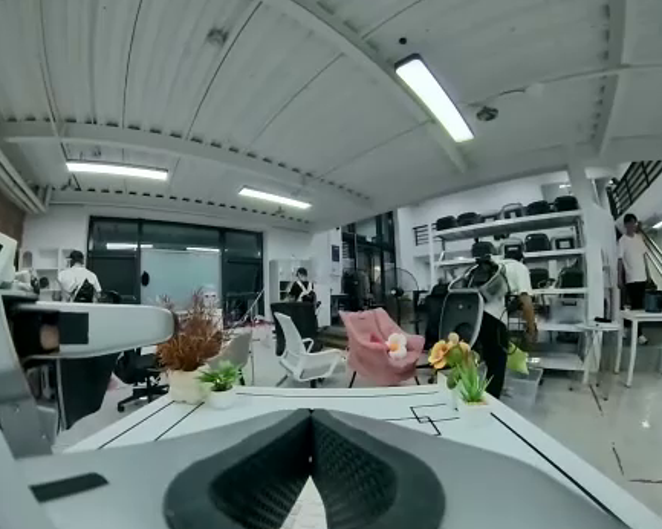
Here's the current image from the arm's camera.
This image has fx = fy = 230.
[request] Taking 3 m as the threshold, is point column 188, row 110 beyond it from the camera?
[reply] No
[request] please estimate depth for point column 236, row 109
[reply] 1.99 m
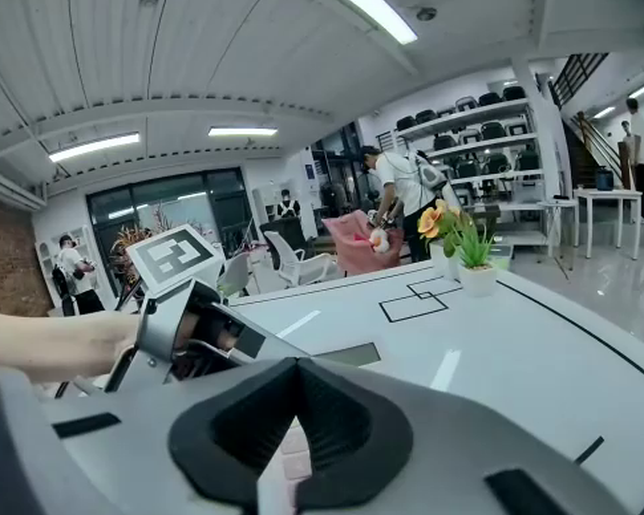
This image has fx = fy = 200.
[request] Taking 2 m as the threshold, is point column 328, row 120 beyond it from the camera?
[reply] Yes
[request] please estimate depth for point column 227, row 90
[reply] 2.01 m
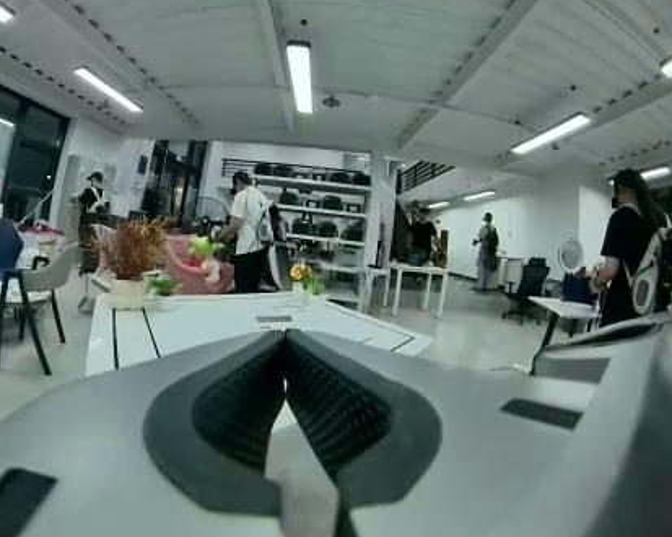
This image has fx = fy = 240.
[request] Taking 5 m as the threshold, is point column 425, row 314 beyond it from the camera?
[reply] No
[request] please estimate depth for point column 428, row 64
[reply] 1.94 m
